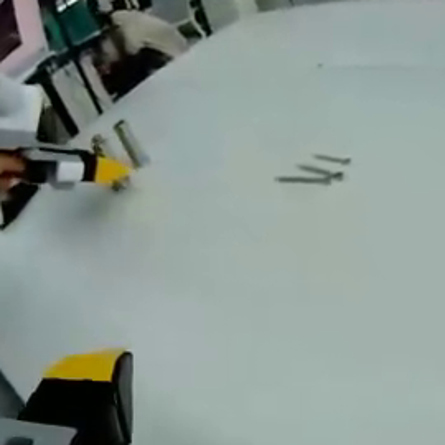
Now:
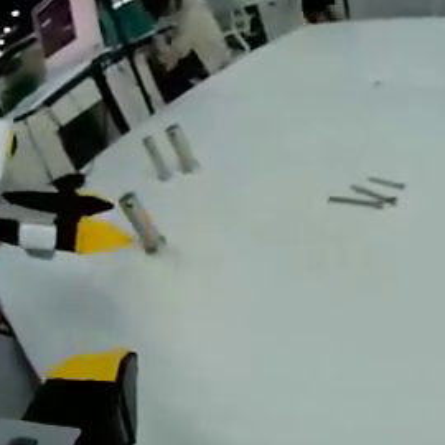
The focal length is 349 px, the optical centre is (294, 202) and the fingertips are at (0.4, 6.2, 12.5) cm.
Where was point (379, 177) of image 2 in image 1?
[325, 154]
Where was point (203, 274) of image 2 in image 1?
[161, 266]
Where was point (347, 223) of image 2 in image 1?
[295, 203]
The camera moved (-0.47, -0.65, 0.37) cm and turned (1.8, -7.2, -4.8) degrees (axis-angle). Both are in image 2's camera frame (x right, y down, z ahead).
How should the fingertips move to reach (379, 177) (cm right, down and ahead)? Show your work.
Same point in image 1: (325, 154)
Lens distortion: small
Corrected for the turn = (325, 154) rotated by (-1.8, 7.2, 4.8) degrees = (373, 169)
Shift in y = 169 - 177 = -8 px, too small to triangulate
Estimated depth ≈ 33.9 cm
Right of the camera ≈ 8.5 cm
Down from the camera ≈ -2.5 cm
Offset = (right, down, depth) - fingertips = (8.5, -2.5, 33.9) - (0.4, 6.2, 12.5) = (8.1, -8.7, 21.4) cm
Would closing now pinch that exact spot? no
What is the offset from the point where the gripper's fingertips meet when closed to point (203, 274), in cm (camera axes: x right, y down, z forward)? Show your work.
Same point in image 1: (161, 266)
Lens distortion: too large to triangulate
Estimated depth ≈ 29.3 cm
Right of the camera ≈ -8.0 cm
Down from the camera ≈ 6.3 cm
Offset = (right, down, depth) - fingertips = (-8.0, 6.3, 29.3) - (0.4, 6.2, 12.5) = (-8.4, 0.1, 16.8) cm
Would closing now pinch that exact spot? no
